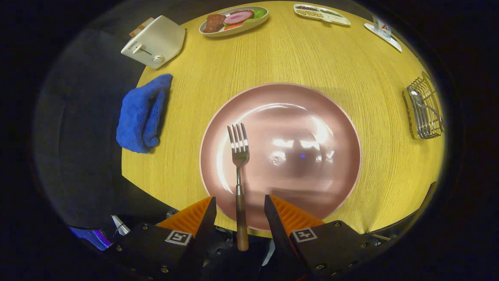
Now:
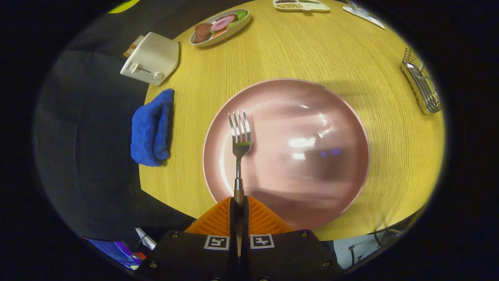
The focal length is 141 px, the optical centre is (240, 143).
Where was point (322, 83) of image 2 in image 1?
[328, 94]
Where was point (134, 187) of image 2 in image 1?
[114, 173]
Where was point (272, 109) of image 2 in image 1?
[276, 111]
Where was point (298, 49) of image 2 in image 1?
[309, 58]
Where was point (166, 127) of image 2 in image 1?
[159, 114]
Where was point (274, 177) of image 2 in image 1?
[268, 176]
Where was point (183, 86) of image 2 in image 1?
[184, 73]
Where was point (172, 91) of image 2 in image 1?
[170, 76]
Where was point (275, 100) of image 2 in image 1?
[281, 103]
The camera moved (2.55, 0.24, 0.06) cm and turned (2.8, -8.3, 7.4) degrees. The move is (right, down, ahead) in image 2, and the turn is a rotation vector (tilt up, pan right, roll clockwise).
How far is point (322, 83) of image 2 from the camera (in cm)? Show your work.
In image 1: (328, 94)
Lens distortion: too large to triangulate
Depth ≈ 14.2 cm
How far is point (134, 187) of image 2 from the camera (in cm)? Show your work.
In image 1: (114, 173)
Lens distortion: too large to triangulate
Depth ≈ 43.8 cm
